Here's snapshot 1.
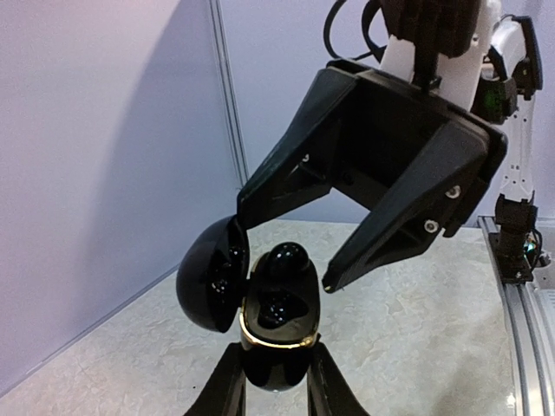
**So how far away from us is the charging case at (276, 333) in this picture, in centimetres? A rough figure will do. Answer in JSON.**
{"answer_cm": 8}

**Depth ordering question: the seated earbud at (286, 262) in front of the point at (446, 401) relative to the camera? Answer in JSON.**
{"answer": true}

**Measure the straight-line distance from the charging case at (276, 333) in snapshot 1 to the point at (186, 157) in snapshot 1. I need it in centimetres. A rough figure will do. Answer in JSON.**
{"answer_cm": 76}

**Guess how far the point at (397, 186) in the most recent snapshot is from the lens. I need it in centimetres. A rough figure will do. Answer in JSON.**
{"answer_cm": 9}

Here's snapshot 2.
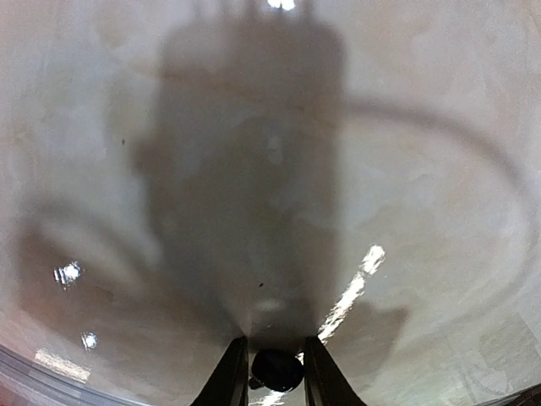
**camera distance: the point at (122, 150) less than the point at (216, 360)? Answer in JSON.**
{"answer": true}

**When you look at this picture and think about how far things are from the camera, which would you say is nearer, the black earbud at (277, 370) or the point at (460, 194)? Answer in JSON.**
{"answer": "point at (460, 194)"}

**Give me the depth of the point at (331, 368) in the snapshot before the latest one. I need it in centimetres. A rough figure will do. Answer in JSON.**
{"answer_cm": 7}

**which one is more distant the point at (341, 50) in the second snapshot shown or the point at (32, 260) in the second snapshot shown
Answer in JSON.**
{"answer": "point at (32, 260) in the second snapshot shown"}

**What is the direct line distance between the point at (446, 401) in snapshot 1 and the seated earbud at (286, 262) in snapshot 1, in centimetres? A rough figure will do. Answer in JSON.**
{"answer_cm": 34}

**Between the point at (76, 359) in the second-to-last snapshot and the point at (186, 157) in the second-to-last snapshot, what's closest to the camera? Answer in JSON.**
{"answer": "point at (76, 359) in the second-to-last snapshot"}

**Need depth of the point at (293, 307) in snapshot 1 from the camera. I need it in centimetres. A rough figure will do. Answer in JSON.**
{"answer_cm": 9}

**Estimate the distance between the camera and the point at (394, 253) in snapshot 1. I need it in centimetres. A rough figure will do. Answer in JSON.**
{"answer_cm": 11}

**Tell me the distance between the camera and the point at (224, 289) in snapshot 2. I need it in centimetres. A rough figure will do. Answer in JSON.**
{"answer_cm": 8}

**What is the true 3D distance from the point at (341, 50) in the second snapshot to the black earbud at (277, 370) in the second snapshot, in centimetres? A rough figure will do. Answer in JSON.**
{"answer_cm": 10}

